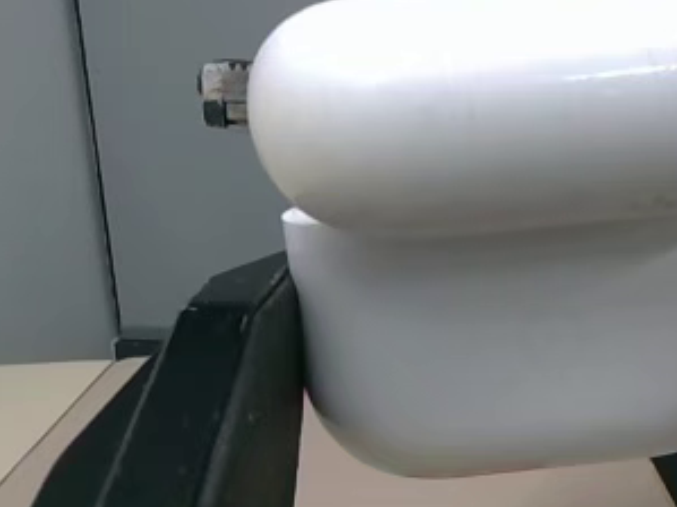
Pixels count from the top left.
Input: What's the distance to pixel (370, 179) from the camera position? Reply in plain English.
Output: The distance from the camera to pixel (370, 179) is 7.5 centimetres.
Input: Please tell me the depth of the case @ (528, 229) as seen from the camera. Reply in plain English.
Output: The case @ (528, 229) sits 8.3 centimetres from the camera.
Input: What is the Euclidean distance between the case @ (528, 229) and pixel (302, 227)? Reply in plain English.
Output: The distance of the case @ (528, 229) from pixel (302, 227) is about 2.2 centimetres.
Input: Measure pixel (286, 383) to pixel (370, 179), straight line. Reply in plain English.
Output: The vector from pixel (286, 383) to pixel (370, 179) has a length of 2.5 centimetres.
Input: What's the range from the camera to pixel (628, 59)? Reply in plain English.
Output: Looking through the camera, pixel (628, 59) is about 7.1 centimetres away.
